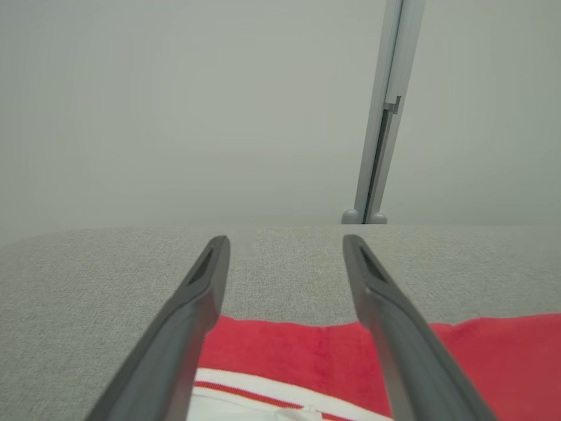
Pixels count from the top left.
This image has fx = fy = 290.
[request] Give the depth of the point at 235,24 relative to the camera.
A: 52.9cm B: 31.3cm
[reply] A
[request] If you measured from the camera, would the point at 68,55 or the red cloth at 503,356 be closer?
A: the point at 68,55 B: the red cloth at 503,356
[reply] B
[request] Given the grey upright post at 383,117 and the point at 341,16, return the one closer to the camera.
A: the grey upright post at 383,117 B: the point at 341,16
[reply] B
